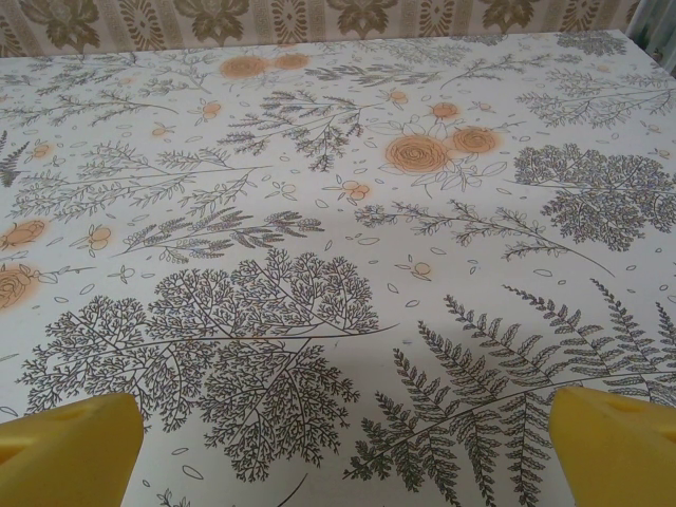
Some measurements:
Prompt: I'm wondering how far pixel 343,186 is from pixel 584,162.
Options: 0.08 m | 0.15 m
Response: 0.15 m

Prompt: Can you tell how far pixel 160,305 is from the camera?
Options: 0.20 m | 0.11 m | 0.36 m | 0.06 m
Response: 0.20 m

Prompt: Distance of pixel 34,172 from the lens?
Options: 0.06 m | 0.13 m | 0.26 m | 0.54 m
Response: 0.26 m

Prompt: Which of pixel 584,162 or pixel 656,353 is the shorter distance from the camera?
Options: pixel 656,353 | pixel 584,162
Response: pixel 656,353

Prompt: What depth would a depth sensor at the camera report for pixel 310,222?
Options: 0.66 m | 0.13 m | 0.23 m | 0.39 m
Response: 0.23 m

Prompt: Along the viewing direction, how far away is pixel 424,426?
Options: 0.09 m | 0.16 m
Response: 0.16 m

Prompt: Distance of pixel 160,305 relative to pixel 310,222?
Options: 0.15 m | 0.09 m
Response: 0.09 m

Prompt: i need the depth for pixel 343,186
Options: 0.35 m | 0.25 m | 0.71 m | 0.50 m
Response: 0.25 m

